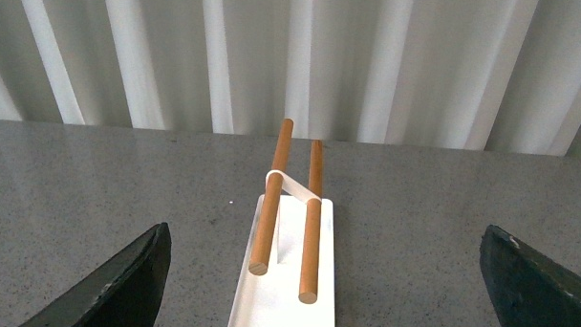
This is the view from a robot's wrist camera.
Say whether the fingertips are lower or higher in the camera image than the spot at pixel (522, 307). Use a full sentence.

The fingertips are higher in the camera image.

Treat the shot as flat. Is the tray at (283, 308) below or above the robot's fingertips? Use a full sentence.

In the shot, the tray at (283, 308) is below the robot's fingertips.

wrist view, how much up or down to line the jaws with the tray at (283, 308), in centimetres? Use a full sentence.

The up/down offset of the tray at (283, 308) from the tool axis, in the gripper's own frame, is 26.2 cm down.

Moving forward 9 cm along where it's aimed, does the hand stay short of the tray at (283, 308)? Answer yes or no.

Yes.

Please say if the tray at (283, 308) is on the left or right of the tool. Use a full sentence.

To bring the tool in line with the tray at (283, 308), nudge it left.

